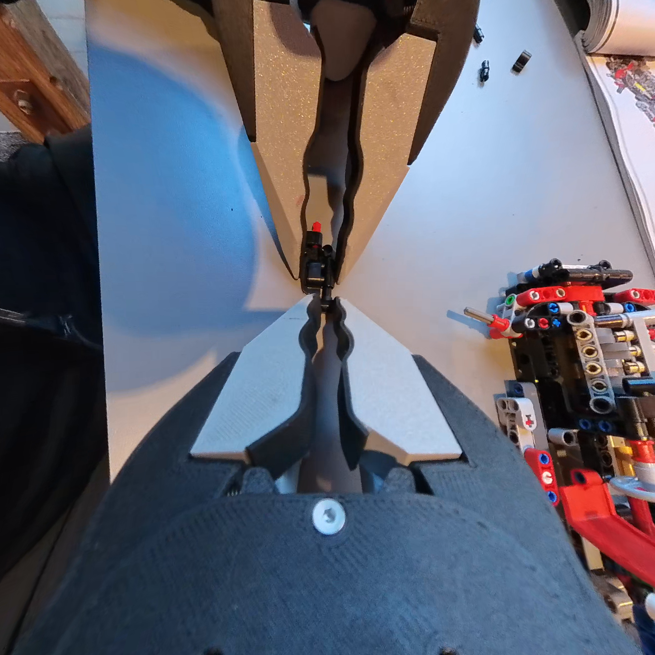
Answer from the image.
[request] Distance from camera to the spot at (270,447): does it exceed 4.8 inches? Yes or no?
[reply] no
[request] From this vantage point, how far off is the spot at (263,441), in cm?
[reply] Around 7 centimeters.
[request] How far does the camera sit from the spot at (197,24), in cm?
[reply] Approximately 19 centimeters.
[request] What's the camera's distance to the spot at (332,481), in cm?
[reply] I'd estimate 13 centimeters.
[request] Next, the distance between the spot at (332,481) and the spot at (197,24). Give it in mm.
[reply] My estimate is 301 millimeters.
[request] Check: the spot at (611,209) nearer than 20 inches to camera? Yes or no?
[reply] yes
